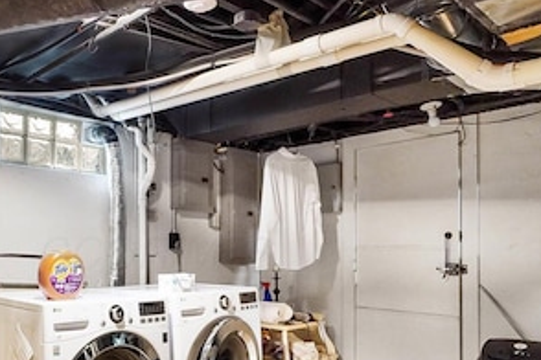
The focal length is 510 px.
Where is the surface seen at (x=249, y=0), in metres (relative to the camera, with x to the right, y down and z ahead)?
(-0.13, -0.80, 2.46)

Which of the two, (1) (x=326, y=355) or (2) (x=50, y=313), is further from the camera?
(1) (x=326, y=355)

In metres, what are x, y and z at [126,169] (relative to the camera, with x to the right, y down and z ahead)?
(-1.08, -0.08, 3.65)

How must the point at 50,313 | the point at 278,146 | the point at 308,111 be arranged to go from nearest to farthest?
1. the point at 50,313
2. the point at 308,111
3. the point at 278,146

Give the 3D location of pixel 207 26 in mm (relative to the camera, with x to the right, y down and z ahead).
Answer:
(-342, -752, 2637)

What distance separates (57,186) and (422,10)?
92.2 inches

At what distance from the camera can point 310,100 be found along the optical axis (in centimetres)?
329

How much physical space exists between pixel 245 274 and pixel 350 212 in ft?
3.42

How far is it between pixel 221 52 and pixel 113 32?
0.60 m

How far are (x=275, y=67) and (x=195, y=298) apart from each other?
126 centimetres

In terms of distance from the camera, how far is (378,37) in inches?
86.8

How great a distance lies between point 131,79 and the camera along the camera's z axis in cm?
284

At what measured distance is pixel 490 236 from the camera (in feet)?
12.7

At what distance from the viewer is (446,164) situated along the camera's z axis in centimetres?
409

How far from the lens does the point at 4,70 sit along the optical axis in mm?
2780

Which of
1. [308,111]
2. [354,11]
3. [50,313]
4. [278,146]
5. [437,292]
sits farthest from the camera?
[278,146]

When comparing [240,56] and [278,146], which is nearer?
[240,56]

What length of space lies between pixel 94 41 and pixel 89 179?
1.28 m

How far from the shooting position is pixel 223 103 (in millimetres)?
3736

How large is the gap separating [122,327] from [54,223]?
1247 millimetres

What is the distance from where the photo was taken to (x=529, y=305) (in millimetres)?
3678

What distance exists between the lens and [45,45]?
2567 millimetres

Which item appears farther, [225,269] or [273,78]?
[225,269]
